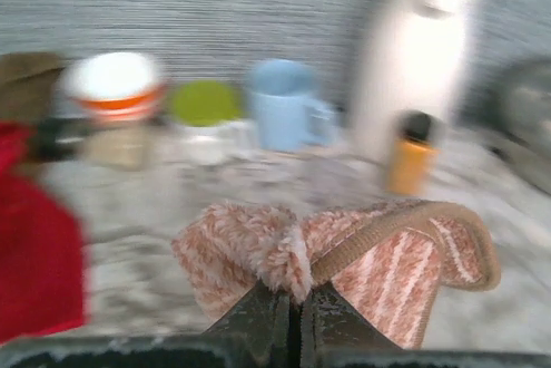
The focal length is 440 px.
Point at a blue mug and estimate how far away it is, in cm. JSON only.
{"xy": [286, 109], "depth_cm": 54.5}
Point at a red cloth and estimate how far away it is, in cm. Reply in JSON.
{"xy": [17, 284], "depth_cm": 43.7}
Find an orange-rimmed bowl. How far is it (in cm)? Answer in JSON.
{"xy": [118, 87], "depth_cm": 57.0}
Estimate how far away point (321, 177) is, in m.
0.579
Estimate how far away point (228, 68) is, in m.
0.638
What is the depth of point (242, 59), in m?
0.630
